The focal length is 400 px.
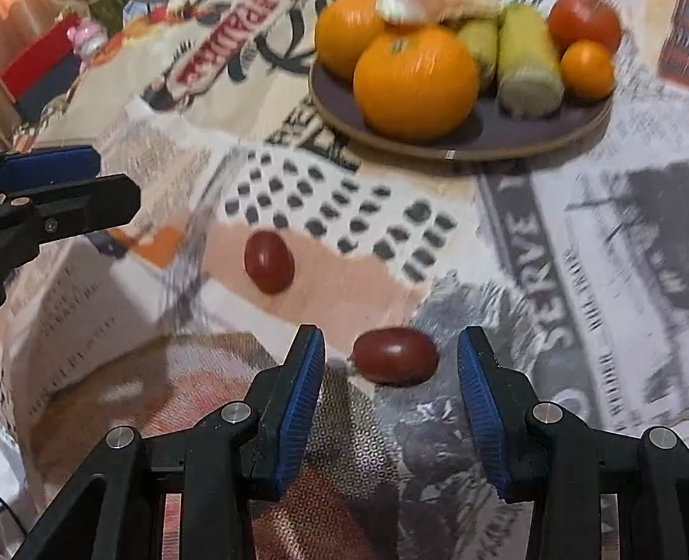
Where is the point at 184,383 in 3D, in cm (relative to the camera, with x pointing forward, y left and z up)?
(15.0, 6.6, -4.3)

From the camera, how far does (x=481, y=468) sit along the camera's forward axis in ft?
0.388

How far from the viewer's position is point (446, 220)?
0.171 meters

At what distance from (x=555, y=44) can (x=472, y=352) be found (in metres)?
0.203

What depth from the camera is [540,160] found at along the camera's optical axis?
0.583 feet

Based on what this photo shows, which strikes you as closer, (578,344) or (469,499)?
(469,499)

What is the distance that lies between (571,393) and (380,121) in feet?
0.485

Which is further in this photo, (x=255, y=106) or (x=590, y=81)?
(x=255, y=106)

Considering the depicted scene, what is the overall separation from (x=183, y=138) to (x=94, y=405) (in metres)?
0.189

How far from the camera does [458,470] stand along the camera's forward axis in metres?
0.119

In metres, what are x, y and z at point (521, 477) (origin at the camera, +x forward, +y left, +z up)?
(0.065, -0.033, -0.039)

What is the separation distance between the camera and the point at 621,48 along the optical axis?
21.5 cm

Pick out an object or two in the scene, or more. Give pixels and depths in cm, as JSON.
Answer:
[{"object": "mandarin", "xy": [587, 69], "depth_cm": 16.1}, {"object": "dark plate", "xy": [528, 141], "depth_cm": 17.4}, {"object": "tomato", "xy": [584, 20], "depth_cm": 16.2}]

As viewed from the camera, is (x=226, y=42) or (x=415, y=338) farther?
(x=226, y=42)

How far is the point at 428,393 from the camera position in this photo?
0.135m

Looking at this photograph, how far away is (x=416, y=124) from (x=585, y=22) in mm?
129

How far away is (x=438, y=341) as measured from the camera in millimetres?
143

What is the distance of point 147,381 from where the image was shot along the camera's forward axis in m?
0.152
